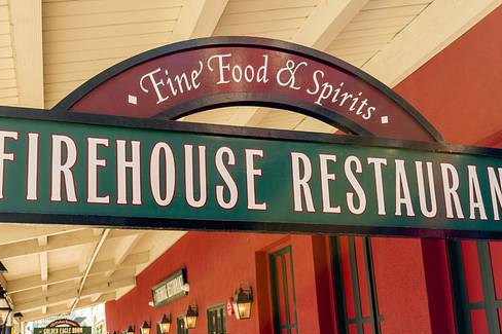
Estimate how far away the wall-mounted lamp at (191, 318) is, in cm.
793.8
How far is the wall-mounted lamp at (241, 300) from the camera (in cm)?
583.6
